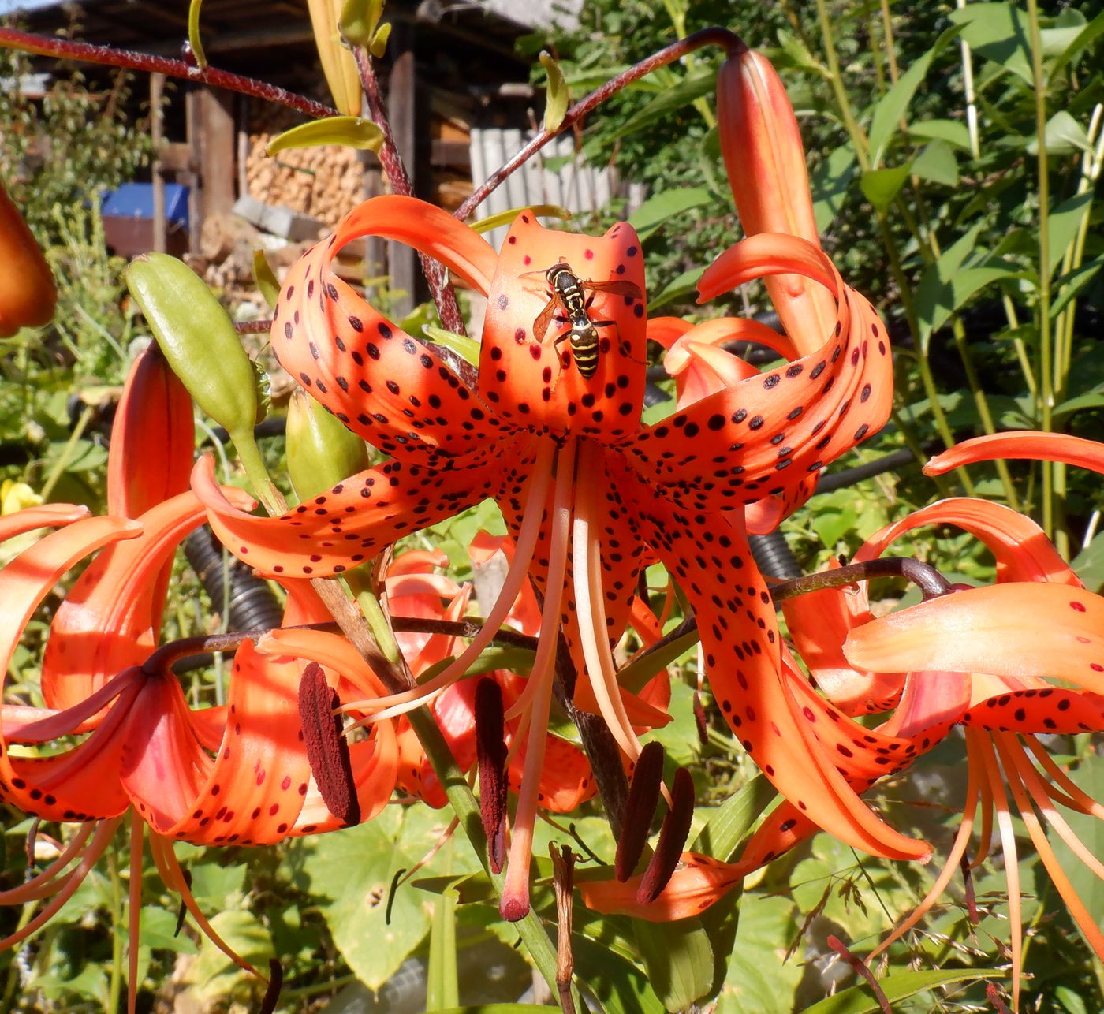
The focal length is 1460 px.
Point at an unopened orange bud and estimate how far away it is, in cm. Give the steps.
Location: (772, 184)
Endpoints: (741, 54), (814, 348)
Span in the image = sqrt((814 - 741)^2 + (348 - 54)^2) = 303 px
Real span: about 4.8 cm
Distance = focal length * real span / span in the image = 1460 * 4.8 / 303 = 23.1 cm
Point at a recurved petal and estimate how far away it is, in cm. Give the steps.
Location: (765, 683)
Endpoints: (669, 514), (871, 851)
Span in the image = sqrt((871 - 669)^2 + (851 - 514)^2) = 393 px
Real span: about 5.4 cm
Distance = focal length * real span / span in the image = 1460 * 5.4 / 393 = 20.1 cm
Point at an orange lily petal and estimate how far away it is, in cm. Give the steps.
Location: (351, 513)
Endpoints: (222, 539), (530, 460)
Span in the image = sqrt((530 - 222)^2 + (539 - 460)^2) = 318 px
Real span: about 4.4 cm
Distance = focal length * real span / span in the image = 1460 * 4.4 / 318 = 20.2 cm
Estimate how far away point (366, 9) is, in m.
0.212
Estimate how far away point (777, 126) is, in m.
0.233
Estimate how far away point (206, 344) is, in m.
0.199
